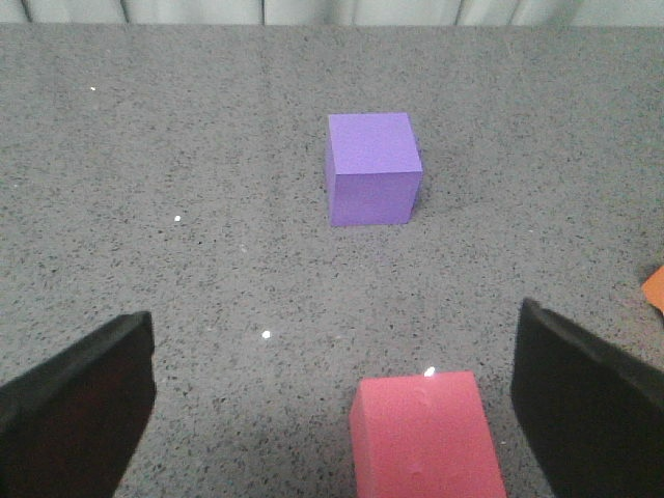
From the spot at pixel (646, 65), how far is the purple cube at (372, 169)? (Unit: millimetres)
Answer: 382 millimetres.
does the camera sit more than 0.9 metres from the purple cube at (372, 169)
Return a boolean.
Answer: False
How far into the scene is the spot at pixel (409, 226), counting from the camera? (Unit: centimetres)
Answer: 39.5 centimetres.
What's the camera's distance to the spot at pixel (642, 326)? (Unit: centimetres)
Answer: 35.3 centimetres.
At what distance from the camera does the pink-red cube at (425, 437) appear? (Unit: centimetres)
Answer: 24.5 centimetres.
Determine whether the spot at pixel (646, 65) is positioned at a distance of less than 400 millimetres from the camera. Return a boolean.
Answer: False
